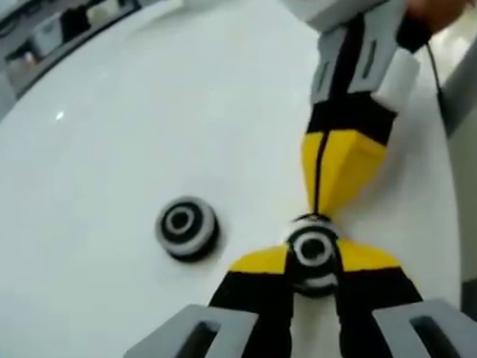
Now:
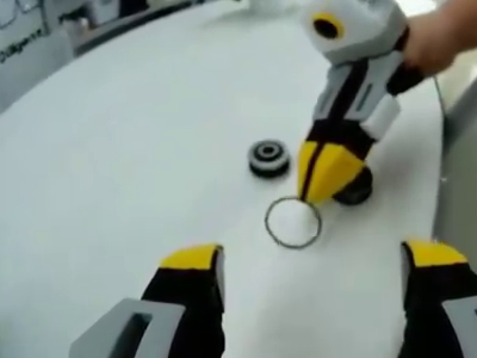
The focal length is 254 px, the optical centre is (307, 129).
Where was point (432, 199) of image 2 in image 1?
[453, 242]
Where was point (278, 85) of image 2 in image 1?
[206, 92]
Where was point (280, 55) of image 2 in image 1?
[212, 50]
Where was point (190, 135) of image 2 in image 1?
[100, 191]
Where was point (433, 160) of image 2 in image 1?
[441, 171]
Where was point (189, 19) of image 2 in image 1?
[122, 30]
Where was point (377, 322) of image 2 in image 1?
out of view
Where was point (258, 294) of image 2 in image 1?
out of view
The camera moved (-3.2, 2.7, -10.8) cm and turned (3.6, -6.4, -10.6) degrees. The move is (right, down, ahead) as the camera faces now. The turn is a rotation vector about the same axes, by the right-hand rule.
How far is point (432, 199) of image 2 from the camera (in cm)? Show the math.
Same point in image 1: (453, 242)
Lens distortion: too large to triangulate
Depth ~ 22.3 cm
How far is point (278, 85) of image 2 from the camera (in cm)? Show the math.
Same point in image 1: (206, 92)
Lens distortion: too large to triangulate
Depth ~ 40.2 cm
